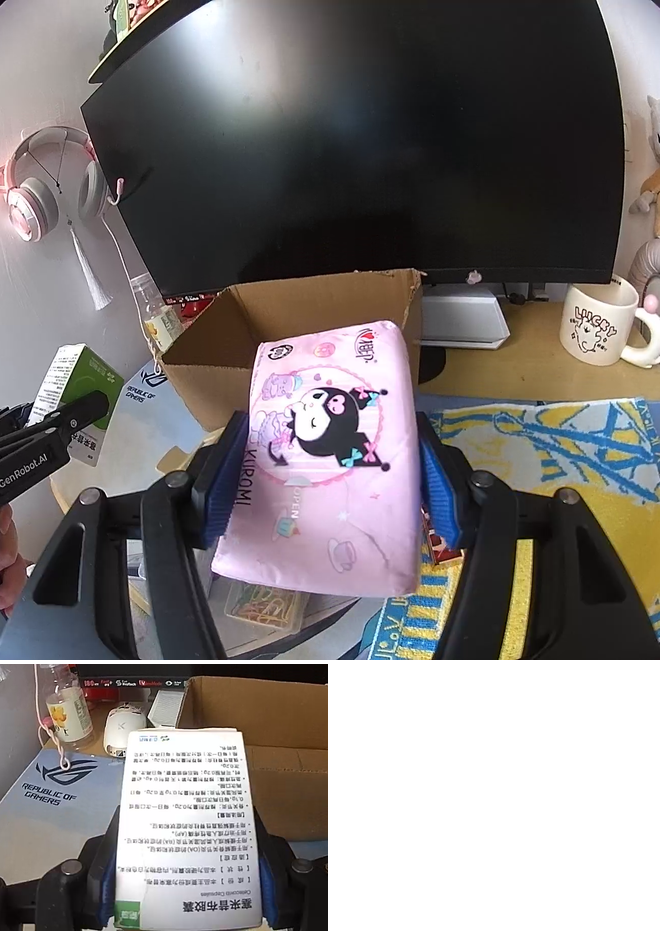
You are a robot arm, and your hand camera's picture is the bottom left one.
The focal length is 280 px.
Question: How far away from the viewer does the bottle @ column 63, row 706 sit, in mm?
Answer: 349

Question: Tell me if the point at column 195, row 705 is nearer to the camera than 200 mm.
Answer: no

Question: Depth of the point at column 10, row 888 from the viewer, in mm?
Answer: 78

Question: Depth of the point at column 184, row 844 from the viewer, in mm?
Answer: 88

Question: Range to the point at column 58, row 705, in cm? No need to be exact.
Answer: 35

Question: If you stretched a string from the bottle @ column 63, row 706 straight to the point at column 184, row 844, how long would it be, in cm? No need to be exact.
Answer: 32

